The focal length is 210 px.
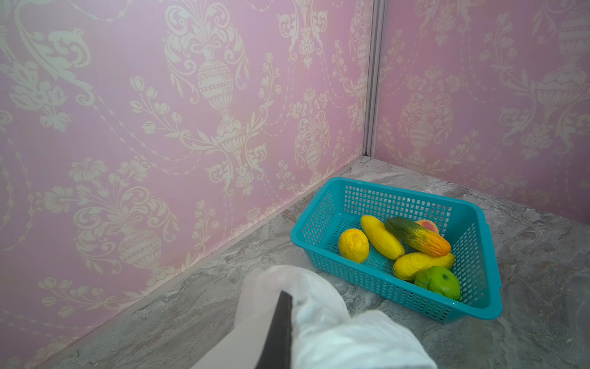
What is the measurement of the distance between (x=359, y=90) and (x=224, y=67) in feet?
1.84

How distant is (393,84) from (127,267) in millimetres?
995

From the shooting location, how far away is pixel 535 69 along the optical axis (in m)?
0.52

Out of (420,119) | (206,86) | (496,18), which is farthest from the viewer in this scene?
(420,119)

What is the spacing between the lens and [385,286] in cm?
39.4

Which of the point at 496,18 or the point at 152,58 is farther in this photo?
the point at 496,18

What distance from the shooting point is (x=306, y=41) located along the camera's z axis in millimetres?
601

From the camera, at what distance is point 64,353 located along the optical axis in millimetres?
428

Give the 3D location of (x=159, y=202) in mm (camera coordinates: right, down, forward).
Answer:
(-312, 46, 484)

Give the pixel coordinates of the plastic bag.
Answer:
[335,329]

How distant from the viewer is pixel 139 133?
41.8cm

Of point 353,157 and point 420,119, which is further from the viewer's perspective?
point 353,157

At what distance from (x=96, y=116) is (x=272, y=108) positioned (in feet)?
1.25

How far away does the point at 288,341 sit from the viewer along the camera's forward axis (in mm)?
64

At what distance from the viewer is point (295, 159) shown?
0.72m

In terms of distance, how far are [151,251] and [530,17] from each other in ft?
3.49

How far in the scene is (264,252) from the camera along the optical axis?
576mm

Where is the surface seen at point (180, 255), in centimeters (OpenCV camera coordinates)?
(-30.5, 18.5, 55.7)
